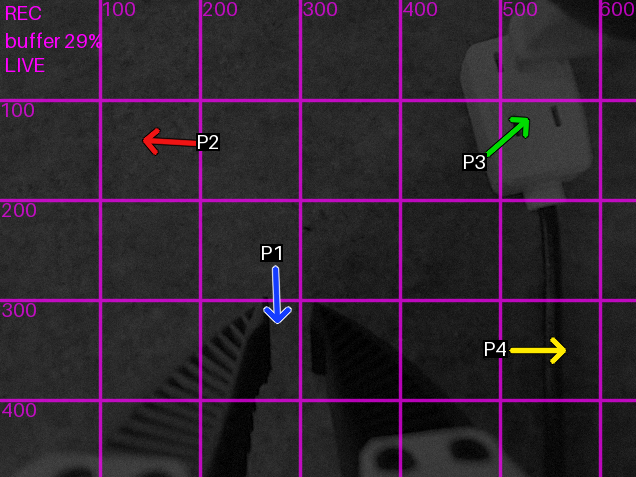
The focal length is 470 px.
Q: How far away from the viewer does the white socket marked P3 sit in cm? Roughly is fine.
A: 15
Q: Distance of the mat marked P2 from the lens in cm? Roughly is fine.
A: 19
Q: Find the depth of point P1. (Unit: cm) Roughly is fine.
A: 17
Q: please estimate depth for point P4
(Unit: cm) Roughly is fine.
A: 15
